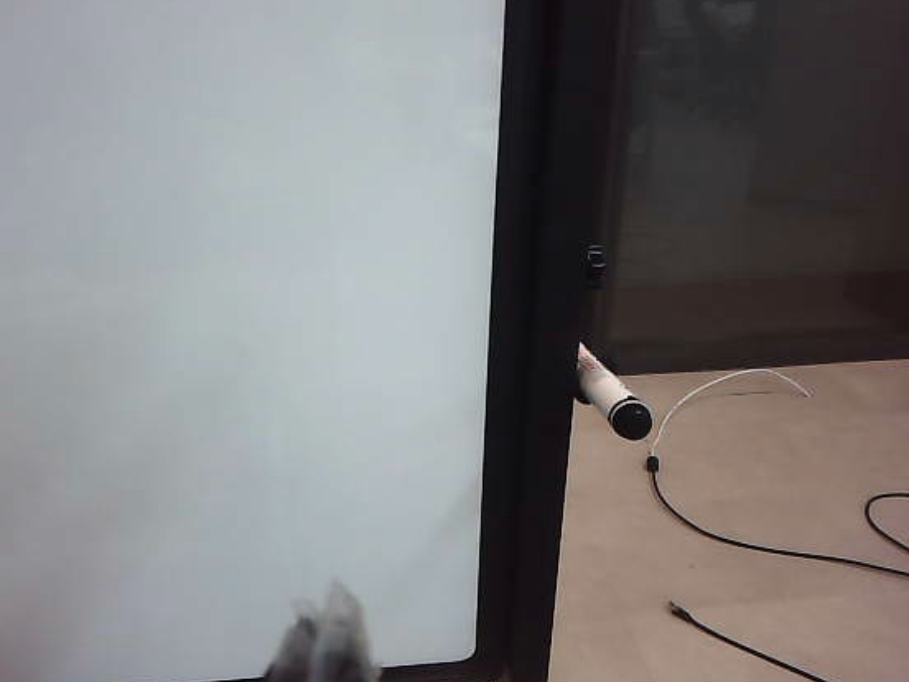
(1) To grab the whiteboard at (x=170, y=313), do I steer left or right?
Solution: left
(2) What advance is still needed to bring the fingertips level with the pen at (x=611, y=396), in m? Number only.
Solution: 0.182
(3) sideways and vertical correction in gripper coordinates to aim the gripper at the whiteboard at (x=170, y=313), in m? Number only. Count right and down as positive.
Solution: -0.087, 0.070
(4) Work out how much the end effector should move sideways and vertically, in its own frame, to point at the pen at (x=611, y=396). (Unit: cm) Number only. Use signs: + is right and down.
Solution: 9.2, 9.2
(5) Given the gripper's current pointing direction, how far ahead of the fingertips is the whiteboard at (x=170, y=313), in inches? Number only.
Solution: 8.1
